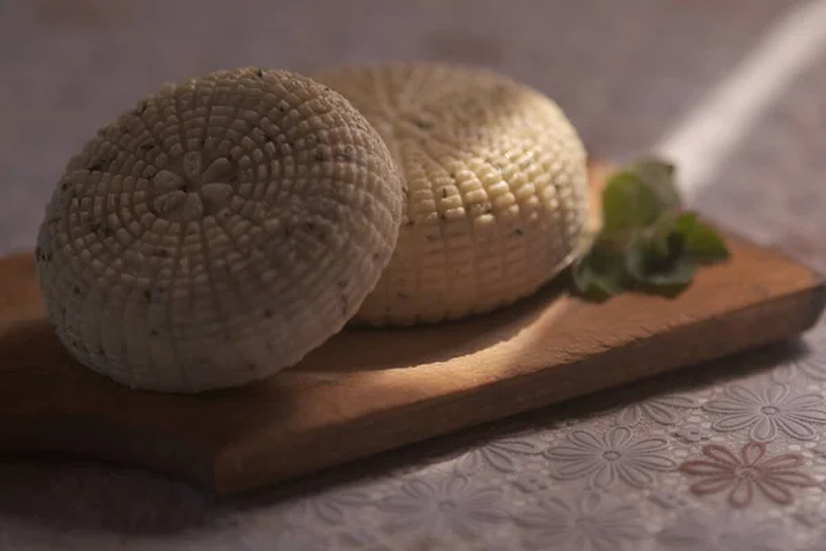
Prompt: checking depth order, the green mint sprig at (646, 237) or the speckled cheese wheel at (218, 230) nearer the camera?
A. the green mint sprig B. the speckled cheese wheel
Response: B. the speckled cheese wheel

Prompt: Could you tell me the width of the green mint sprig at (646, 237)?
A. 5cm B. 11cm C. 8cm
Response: A. 5cm

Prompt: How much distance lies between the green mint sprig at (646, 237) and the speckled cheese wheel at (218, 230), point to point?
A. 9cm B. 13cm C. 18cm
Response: C. 18cm

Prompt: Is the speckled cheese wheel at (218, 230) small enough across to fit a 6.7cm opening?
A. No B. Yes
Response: A. No

